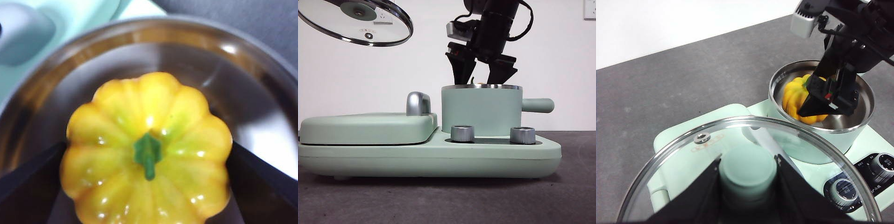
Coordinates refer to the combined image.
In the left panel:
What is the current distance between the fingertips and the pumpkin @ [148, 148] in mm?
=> 37
